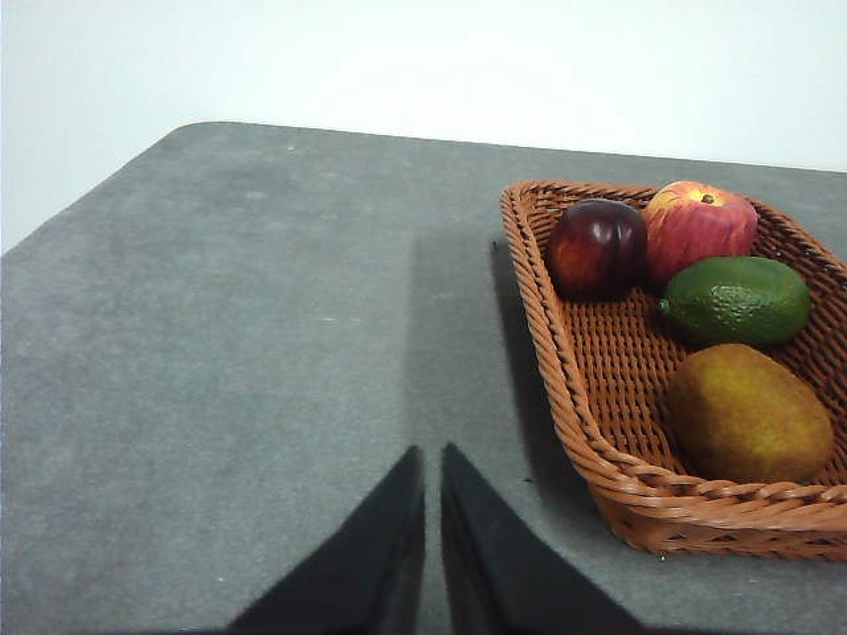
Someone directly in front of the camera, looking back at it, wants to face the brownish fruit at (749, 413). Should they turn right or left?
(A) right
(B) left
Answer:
(B)
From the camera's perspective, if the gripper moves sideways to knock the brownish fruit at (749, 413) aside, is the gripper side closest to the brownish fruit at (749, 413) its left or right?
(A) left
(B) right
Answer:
(B)
